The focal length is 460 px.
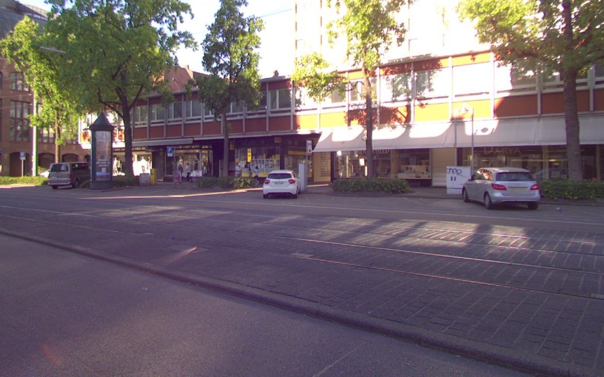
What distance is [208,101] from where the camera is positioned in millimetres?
33074

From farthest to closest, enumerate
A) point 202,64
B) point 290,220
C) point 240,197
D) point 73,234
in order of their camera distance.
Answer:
point 202,64 → point 240,197 → point 290,220 → point 73,234

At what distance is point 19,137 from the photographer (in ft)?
193

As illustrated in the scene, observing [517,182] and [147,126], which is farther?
[147,126]

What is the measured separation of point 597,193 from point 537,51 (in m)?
7.44

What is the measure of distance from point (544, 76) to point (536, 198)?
7.06 m

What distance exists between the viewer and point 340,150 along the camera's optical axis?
3051cm

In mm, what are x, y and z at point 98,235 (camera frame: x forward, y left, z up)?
(9058, 4105, -931)

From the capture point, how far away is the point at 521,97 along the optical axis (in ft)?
84.6

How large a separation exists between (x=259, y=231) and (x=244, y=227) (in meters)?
0.54

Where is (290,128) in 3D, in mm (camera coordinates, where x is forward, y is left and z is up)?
(33760, 890, 4304)

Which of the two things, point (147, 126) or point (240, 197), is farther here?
point (147, 126)

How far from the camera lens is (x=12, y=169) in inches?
2392

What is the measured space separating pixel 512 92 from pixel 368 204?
452 inches

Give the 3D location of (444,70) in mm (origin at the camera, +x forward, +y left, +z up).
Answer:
(28137, -8476, 6884)

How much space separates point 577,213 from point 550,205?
2310mm

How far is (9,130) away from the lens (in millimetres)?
57231

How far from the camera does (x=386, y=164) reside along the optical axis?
32447mm

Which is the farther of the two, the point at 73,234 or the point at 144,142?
the point at 144,142

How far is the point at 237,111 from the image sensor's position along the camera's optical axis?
38.8m

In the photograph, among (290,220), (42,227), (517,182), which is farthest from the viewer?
(517,182)

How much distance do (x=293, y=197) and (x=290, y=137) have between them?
11.5 metres

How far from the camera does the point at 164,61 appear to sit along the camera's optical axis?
1247 inches
